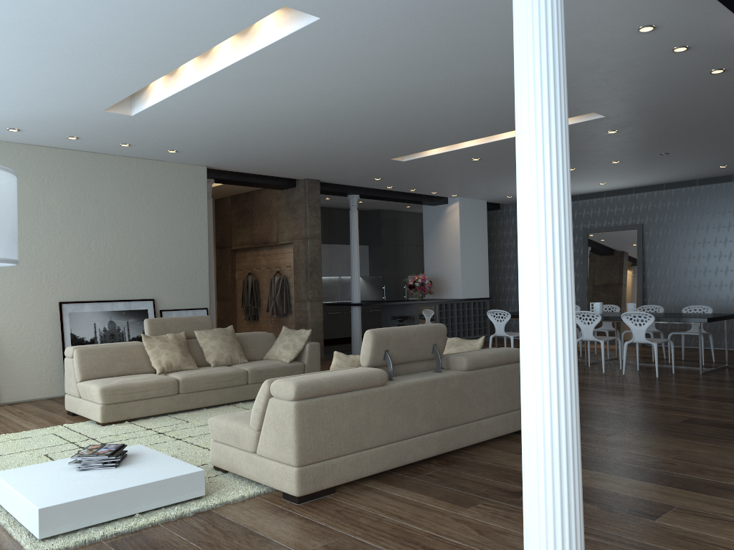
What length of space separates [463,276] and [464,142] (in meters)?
5.34

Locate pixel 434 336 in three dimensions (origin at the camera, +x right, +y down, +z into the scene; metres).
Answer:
(0.49, 0.45, 4.68)

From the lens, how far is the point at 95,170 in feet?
26.1

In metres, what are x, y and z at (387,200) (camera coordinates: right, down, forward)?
(0.40, -1.45, 12.39)

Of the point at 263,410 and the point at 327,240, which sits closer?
the point at 263,410

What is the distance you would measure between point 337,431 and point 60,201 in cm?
553

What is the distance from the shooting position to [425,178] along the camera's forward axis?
414 inches

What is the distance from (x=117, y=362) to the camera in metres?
6.42

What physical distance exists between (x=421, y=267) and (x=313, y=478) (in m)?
11.9

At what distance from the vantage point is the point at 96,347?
6402mm

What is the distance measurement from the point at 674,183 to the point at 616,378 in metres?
5.36

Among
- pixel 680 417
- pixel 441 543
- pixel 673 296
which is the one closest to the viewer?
pixel 441 543

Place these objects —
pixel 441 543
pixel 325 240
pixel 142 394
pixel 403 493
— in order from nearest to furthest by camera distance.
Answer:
pixel 441 543, pixel 403 493, pixel 142 394, pixel 325 240

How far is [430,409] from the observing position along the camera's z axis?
14.4ft

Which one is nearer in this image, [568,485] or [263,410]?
[568,485]

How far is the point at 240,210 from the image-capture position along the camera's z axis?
38.4ft

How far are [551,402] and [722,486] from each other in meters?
2.53

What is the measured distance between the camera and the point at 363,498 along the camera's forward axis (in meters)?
3.70

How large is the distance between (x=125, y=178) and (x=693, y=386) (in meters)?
7.36

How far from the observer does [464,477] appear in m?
4.06

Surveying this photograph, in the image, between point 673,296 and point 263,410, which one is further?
point 673,296

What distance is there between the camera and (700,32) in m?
4.55

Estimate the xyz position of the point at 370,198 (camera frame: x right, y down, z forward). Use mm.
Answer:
(74, -1447, 11935)
